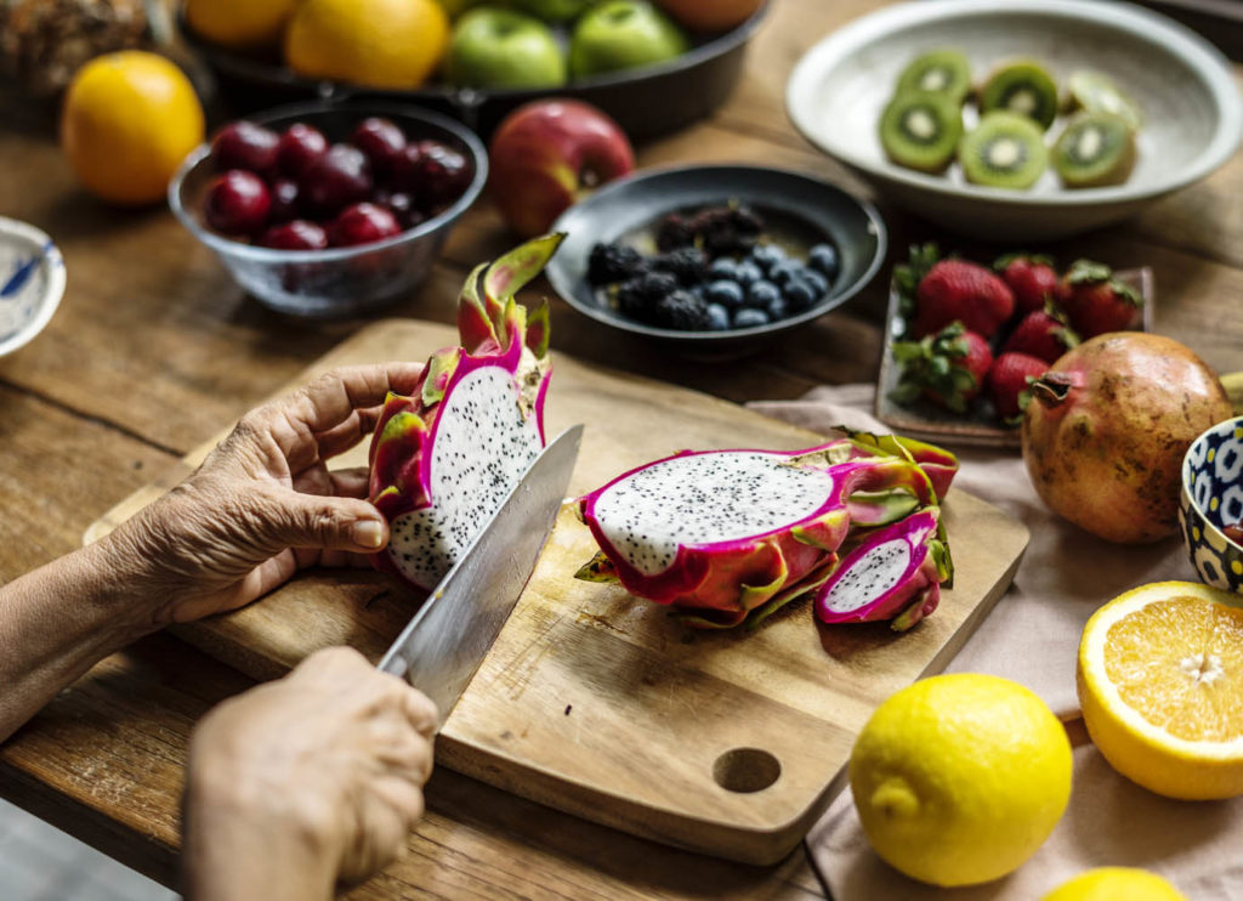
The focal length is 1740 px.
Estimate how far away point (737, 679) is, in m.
0.650
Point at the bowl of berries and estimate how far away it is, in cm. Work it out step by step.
Location: (716, 255)
Opposite edges: (550, 265), (885, 245)
Size in the image = sqrt((885 - 550)^2 + (265 - 245)^2) = 336 px
True size ≈ 16.3 cm
Distance = focal length * true size / size in the image = 1740 * 16.3 / 336 = 84.4 cm
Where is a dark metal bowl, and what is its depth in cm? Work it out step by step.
Location: (705, 191)
Opposite edges: (558, 250), (884, 232)
Size in the image = sqrt((884 - 558)^2 + (250 - 232)^2) = 326 px
True size ≈ 16.4 cm
Distance = focal length * true size / size in the image = 1740 * 16.4 / 326 = 87.5 cm
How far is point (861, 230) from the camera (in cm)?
85.3
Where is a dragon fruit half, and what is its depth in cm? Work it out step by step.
Location: (744, 525)
Opposite edges: (577, 573), (949, 476)
Size in the image = sqrt((949 - 577)^2 + (573 - 476)^2) = 384 px
True size ≈ 14.6 cm
Distance = focal length * true size / size in the image = 1740 * 14.6 / 384 = 66.2 cm
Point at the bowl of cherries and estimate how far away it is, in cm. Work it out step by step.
Location: (330, 200)
Opposite edges: (179, 217), (484, 180)
Size in the image = sqrt((484 - 179)^2 + (217 - 180)^2) = 307 px
True size ≈ 15.5 cm
Distance = focal length * true size / size in the image = 1740 * 15.5 / 307 = 87.9 cm
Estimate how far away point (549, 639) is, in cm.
67.0
